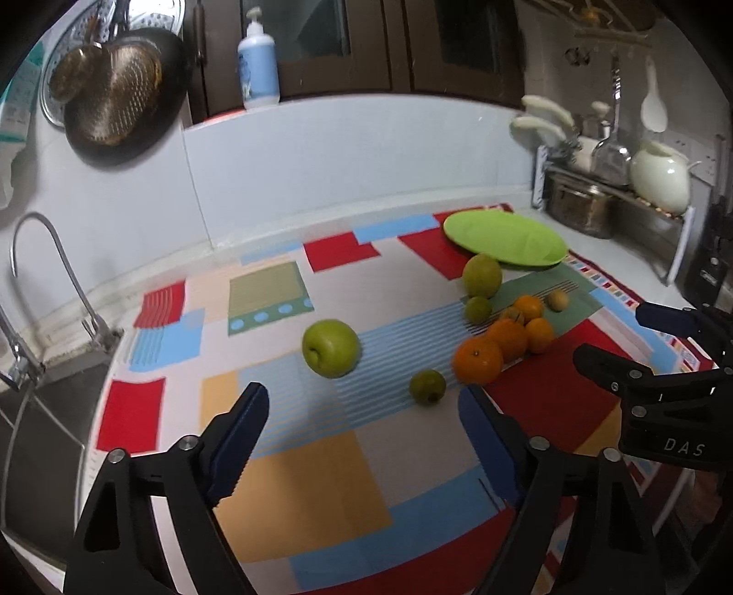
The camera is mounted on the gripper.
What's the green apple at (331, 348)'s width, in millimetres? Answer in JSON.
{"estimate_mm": 51}
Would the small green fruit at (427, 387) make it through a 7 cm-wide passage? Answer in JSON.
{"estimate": true}
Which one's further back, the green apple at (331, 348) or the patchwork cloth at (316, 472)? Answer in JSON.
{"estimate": "green apple"}
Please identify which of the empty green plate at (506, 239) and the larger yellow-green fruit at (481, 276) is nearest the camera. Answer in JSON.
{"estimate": "larger yellow-green fruit"}
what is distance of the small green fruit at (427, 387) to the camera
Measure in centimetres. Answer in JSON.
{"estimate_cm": 19.9}
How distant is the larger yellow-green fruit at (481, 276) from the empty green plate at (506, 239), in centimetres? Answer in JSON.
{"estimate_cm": 19.7}
